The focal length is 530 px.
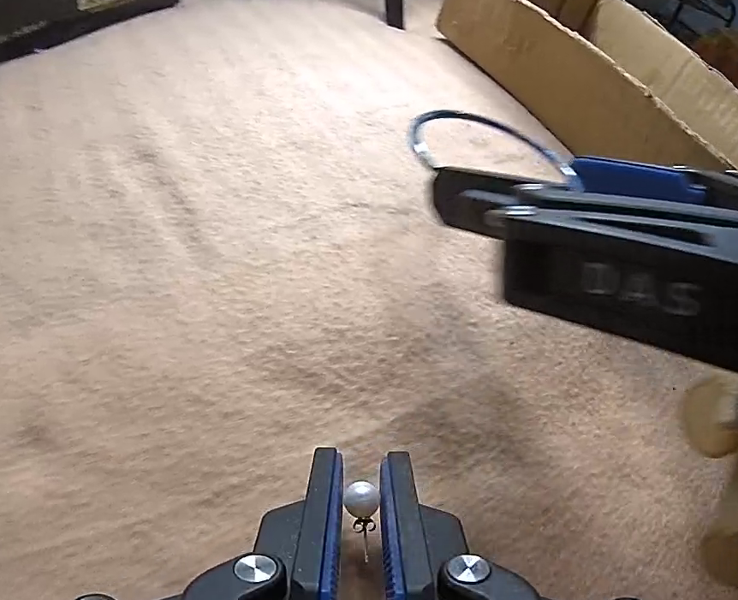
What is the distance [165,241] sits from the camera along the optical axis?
0.17m

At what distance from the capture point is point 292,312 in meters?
0.16

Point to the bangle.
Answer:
[440, 121]

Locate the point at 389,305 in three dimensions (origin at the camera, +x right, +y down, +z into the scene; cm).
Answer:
(0.7, 0.2, 17.4)

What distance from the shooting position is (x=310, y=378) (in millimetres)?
150

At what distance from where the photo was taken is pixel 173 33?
10.56 inches

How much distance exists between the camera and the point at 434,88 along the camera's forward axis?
0.28 metres

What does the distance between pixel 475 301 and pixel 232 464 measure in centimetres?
10.1

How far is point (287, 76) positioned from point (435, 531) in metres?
0.24

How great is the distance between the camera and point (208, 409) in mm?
137

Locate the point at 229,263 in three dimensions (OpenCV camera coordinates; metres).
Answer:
(-0.046, -0.012, 0.170)

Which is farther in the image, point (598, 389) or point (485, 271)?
point (485, 271)

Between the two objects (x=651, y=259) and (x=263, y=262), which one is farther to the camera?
(x=263, y=262)

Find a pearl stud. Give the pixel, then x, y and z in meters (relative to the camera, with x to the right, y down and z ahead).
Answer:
[359, 498], at (-0.002, 0.048, 0.123)

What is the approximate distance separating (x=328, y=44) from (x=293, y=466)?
0.26 metres

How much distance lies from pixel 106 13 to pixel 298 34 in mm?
122

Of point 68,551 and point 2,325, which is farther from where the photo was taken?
point 2,325

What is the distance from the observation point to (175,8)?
295 mm

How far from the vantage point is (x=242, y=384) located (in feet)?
0.47
